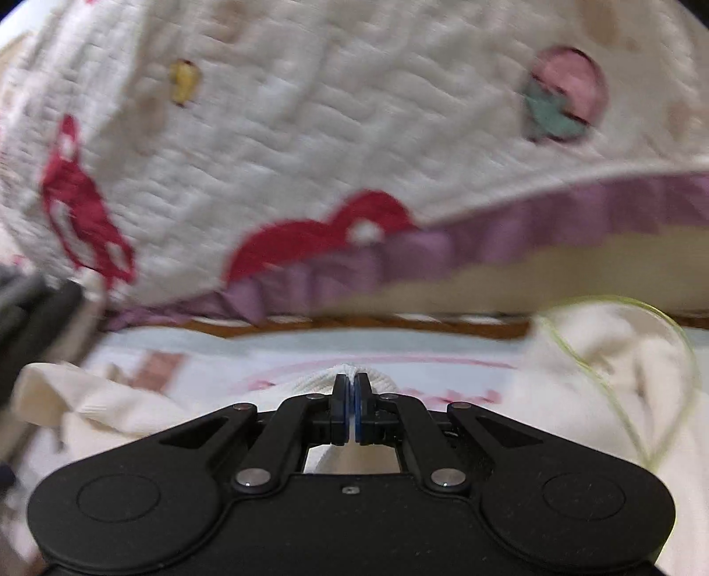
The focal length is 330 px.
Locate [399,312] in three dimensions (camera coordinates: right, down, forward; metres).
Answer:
(0.044, 0.005, 0.284)

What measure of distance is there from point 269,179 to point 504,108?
7.17 inches

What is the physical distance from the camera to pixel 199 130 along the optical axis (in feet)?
0.752

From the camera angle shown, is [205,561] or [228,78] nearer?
[205,561]

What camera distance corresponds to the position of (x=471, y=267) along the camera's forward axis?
0.241 meters

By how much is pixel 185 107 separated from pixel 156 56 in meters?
0.067

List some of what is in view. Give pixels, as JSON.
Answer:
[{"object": "thin yellow-green cord", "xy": [678, 346]}, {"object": "cream garment", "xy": [355, 372]}]

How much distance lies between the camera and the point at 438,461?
6.3 cm

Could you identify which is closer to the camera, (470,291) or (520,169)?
(520,169)

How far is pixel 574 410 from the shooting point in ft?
0.533

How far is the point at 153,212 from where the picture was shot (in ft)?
0.951

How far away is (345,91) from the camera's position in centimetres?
19.1

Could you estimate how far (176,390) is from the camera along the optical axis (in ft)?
0.997

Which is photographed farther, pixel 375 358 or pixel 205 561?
pixel 375 358

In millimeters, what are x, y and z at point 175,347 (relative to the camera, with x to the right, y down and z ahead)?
(-215, 50, 368)

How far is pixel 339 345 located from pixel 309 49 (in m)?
0.250

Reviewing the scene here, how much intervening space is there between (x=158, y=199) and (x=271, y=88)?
0.540 feet

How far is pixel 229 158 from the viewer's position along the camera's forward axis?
24.0cm
